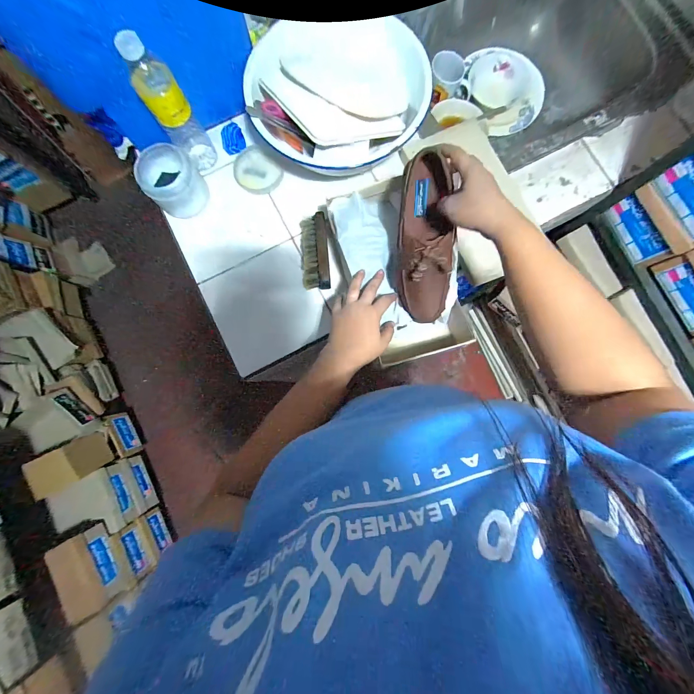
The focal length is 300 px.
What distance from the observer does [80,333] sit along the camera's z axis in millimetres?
1183

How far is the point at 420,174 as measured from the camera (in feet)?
1.39

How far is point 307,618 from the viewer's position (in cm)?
13.9

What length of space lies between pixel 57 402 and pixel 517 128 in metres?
1.57

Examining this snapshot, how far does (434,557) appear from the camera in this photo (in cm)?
15.7

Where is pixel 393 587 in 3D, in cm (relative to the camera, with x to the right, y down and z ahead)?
(2.4, 12.2, 14.9)

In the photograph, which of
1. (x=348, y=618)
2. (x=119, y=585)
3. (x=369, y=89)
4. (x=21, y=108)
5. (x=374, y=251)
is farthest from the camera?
(x=21, y=108)

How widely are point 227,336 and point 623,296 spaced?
807mm

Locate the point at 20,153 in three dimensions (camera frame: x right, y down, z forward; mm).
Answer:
(-1397, -827, 1263)

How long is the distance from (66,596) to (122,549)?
6.86 inches

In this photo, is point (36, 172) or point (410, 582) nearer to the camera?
point (410, 582)

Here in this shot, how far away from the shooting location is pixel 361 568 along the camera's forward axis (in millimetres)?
158

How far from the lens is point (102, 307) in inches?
58.89

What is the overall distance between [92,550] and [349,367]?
1.05 meters

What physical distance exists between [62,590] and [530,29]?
1944 millimetres

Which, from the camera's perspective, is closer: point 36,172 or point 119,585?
point 119,585

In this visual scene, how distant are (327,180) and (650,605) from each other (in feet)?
2.17

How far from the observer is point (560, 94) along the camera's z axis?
0.79 meters

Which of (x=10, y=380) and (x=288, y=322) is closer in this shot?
(x=288, y=322)

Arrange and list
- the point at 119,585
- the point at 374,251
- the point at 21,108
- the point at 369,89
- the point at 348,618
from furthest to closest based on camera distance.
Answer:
the point at 21,108, the point at 119,585, the point at 369,89, the point at 374,251, the point at 348,618

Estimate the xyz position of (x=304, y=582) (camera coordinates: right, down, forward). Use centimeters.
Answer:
(-2.2, 12.0, 15.1)

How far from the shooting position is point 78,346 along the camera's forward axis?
115.0cm

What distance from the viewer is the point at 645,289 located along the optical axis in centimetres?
61.6
